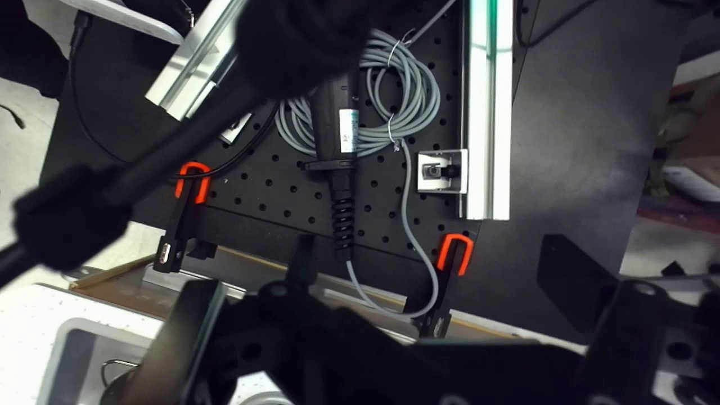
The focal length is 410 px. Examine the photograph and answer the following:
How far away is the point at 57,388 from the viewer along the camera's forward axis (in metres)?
0.57

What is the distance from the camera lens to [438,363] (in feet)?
0.27

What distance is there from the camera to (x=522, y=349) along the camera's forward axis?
0.307 feet

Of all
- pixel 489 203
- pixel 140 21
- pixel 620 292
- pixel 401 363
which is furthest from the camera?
pixel 489 203

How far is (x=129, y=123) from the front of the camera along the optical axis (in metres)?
0.42

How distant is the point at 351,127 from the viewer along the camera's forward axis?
37.5cm

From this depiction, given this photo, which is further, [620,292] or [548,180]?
[548,180]

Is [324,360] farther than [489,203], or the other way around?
[489,203]

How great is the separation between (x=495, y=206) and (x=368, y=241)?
12.8 cm

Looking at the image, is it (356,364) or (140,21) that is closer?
(356,364)

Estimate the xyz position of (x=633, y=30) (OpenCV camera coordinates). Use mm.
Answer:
(281, -178, 424)

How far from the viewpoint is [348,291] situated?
425 millimetres

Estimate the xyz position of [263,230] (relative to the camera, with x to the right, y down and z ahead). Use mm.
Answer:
(-100, 28, 426)

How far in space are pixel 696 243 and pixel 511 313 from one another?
3.691 feet

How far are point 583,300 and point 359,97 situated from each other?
0.32 meters

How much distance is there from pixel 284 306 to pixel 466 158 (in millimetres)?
309

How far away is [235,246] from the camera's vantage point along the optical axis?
42.9 cm

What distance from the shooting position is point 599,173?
16.96 inches

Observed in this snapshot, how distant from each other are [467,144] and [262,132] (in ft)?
0.65

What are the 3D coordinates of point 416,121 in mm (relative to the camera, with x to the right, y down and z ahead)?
(55, -80, 401)

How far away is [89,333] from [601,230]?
0.68 m

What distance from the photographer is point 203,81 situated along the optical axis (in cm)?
37.9

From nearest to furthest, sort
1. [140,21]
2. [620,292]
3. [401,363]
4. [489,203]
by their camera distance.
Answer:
[401,363] < [620,292] < [140,21] < [489,203]
